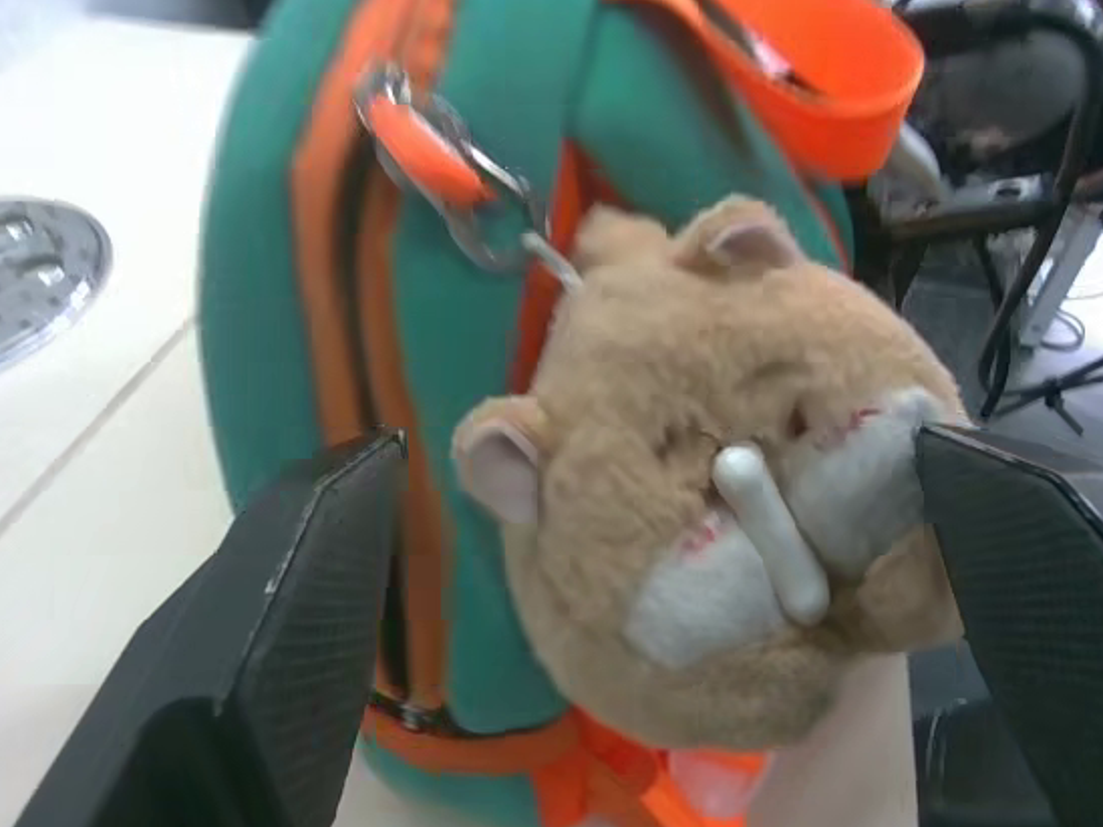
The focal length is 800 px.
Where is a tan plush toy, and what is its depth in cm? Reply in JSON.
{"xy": [705, 353], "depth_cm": 11.3}
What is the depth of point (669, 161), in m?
0.144
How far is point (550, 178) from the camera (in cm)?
13.5
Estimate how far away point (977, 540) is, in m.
0.088
